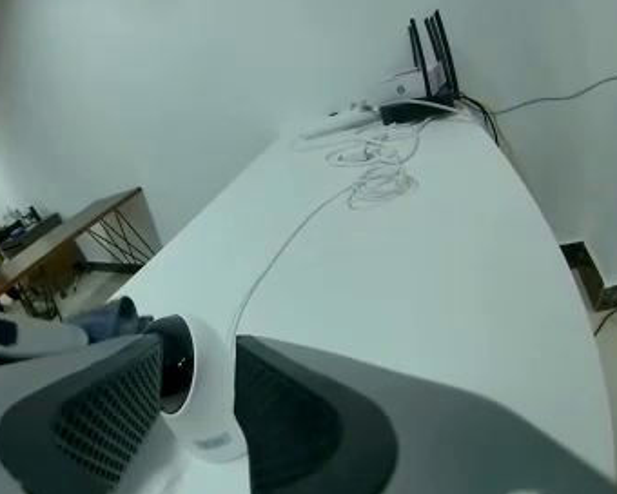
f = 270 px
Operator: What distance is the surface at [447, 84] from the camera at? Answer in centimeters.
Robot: Around 65.4 centimeters.
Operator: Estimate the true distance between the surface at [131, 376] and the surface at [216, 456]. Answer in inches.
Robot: Around 5.7 inches.
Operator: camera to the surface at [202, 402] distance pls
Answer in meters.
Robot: Around 0.148 meters.
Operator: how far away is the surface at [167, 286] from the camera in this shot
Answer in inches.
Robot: Around 15.9 inches.
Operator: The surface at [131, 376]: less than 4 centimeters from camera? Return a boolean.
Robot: False
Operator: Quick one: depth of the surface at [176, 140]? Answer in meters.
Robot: Around 1.126 meters.
